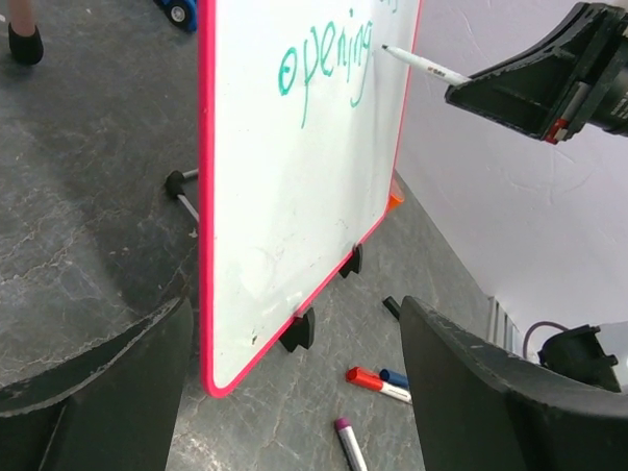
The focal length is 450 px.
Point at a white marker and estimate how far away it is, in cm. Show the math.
Pixel: (440, 72)
Opposite edges: (383, 47), (464, 83)
Apparent size = sqrt((464 - 383)^2 + (83 - 47)^2) = 89 px
Physical size: about 7.7 cm
Distance = focal length * physical size / apparent size = 450 * 7.7 / 89 = 38.9 cm
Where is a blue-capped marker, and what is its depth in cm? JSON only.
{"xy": [391, 375], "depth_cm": 43.3}
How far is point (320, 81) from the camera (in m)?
0.294
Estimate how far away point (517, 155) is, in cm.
80.6
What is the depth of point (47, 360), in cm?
22.1
